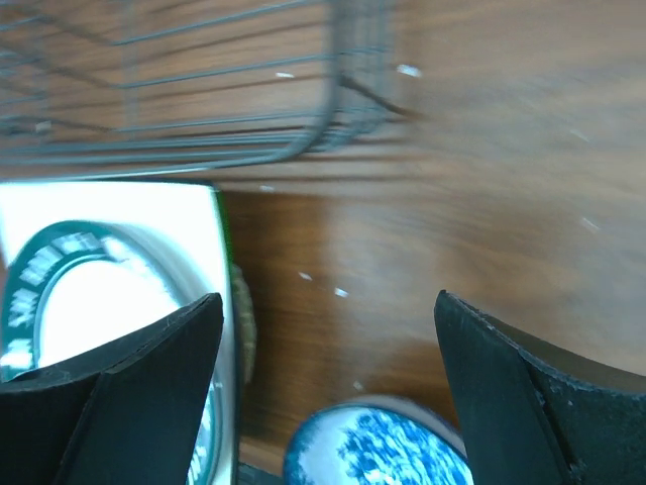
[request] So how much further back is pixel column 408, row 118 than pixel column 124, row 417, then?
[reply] 14.6 centimeters
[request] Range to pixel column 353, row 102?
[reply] 23.6 centimeters
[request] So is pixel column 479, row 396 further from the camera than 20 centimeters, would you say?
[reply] No
